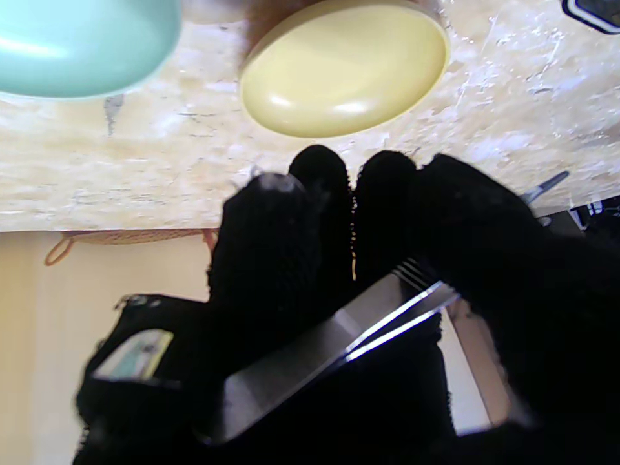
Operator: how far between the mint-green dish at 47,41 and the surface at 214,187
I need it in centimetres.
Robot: about 21.1 centimetres
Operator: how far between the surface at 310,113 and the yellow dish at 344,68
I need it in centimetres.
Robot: about 3.3 centimetres
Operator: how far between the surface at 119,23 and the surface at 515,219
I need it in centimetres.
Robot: about 14.4 centimetres
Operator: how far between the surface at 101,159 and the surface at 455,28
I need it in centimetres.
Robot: about 23.9 centimetres
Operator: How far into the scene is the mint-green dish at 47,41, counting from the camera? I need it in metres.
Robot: about 0.131 metres
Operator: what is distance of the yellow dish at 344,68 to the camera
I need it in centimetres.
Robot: about 17.5 centimetres
